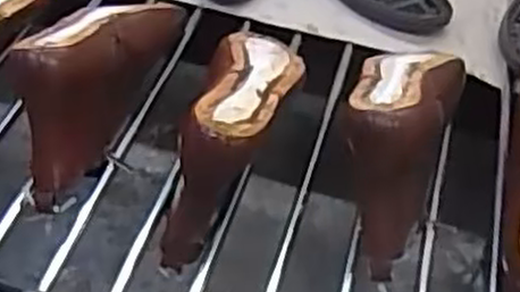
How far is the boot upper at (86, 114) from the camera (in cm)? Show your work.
Endpoints: (163, 1), (36, 210)
Real span ≈ 23.3 cm
Apparent span = √((163 − 36)² + (210 − 1)²) = 245 px
Focal length ≈ 830 px
Depth = focal length × real span ÷ apparent span = 830 × 23.3 ÷ 245 = 78.9 cm
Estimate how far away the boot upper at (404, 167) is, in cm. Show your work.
Endpoints: (445, 52), (372, 279)
Real span ≈ 21.6 cm
Apparent span = √((445 − 372)² + (279 − 52)²) = 238 px
Depth = focal length × real span ÷ apparent span = 830 × 21.6 ÷ 238 = 75.3 cm
